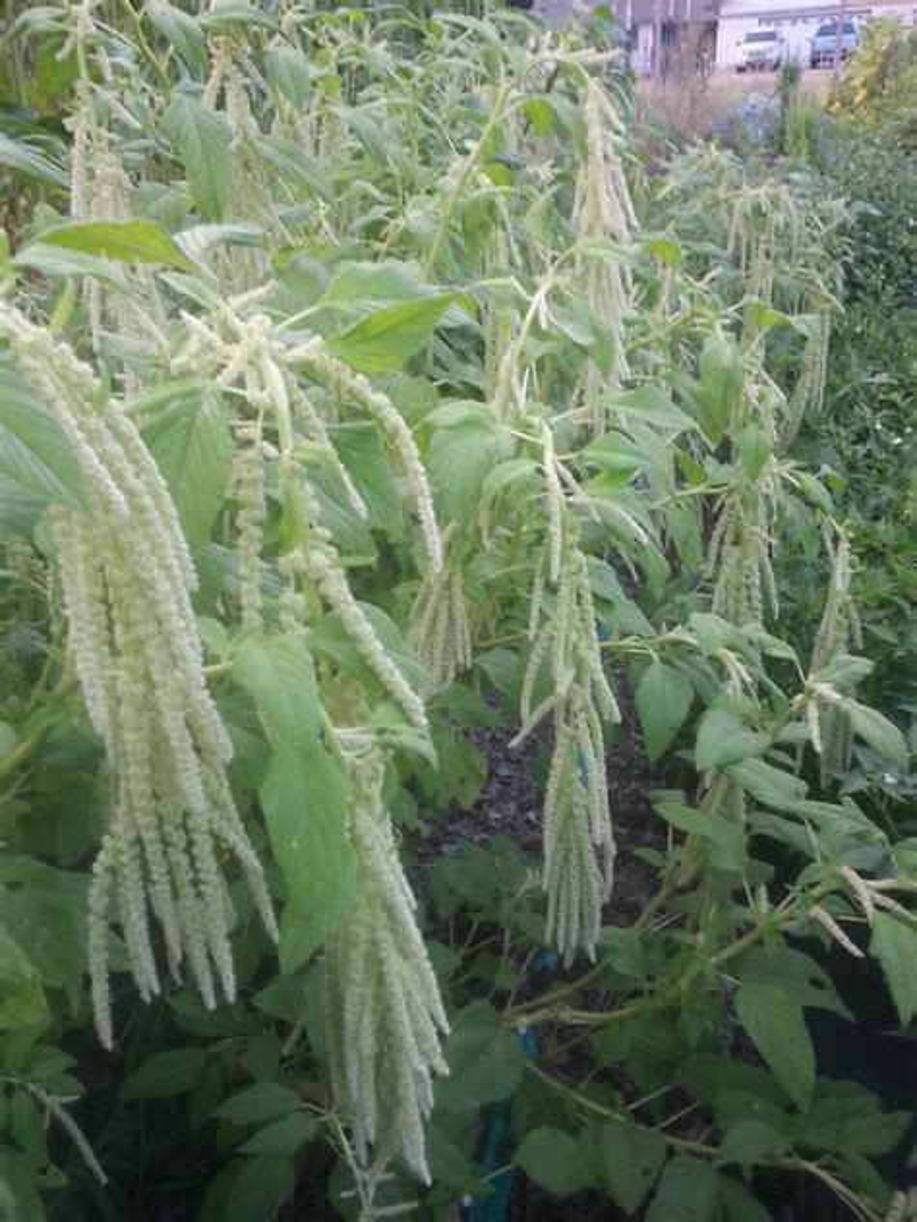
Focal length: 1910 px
Prompt: the depth at the broad green leaf located at column 308, row 847? Round it. Use a full sentence.
Response: From where the picture was taken, the broad green leaf located at column 308, row 847 is about 1.3 m away.

Prompt: The spot at column 74, row 443 and the spot at column 401, row 327: which of them is farther from the lens? Use a full sentence.
Response: Of the two, the spot at column 74, row 443 and the spot at column 401, row 327, the farther is the spot at column 401, row 327.

Prompt: In terms of depth, which comes first from the camera: the spot at column 22, row 573 or the spot at column 362, row 931? Use a full sentence.
Response: Comparing how far the spot at column 22, row 573 and the spot at column 362, row 931 are from the camera, the nearer is the spot at column 362, row 931.

Prompt: Could you estimate how far the drooping flower tassel located at column 382, row 987 is from the camera? Round it. Use a full sentence.
Response: The image puts the drooping flower tassel located at column 382, row 987 at a depth of 1.4 m.

Prompt: Can you measure the broad green leaf located at column 308, row 847 to the spot at column 362, row 931? Round it. Use a full sentence.
Response: The 3D distance between the broad green leaf located at column 308, row 847 and the spot at column 362, row 931 comes to 0.1 m.

Prompt: Estimate the distance that separates the drooping flower tassel located at column 382, row 987 and the spot at column 22, row 573. Round it. Use a full sentence.
Response: The spot at column 22, row 573 lies at a distance from the drooping flower tassel located at column 382, row 987 of about 0.6 m.

